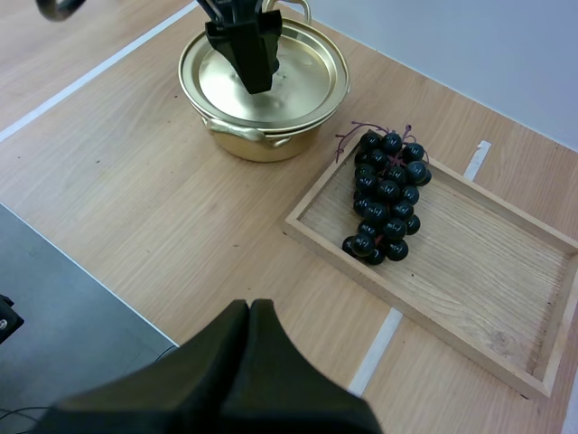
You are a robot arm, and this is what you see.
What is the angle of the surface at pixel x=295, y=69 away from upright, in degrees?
82°.
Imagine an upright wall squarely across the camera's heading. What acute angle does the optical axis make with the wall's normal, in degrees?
62°.
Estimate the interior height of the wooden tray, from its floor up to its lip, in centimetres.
1.6 centimetres.
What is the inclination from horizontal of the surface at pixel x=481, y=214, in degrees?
3°.
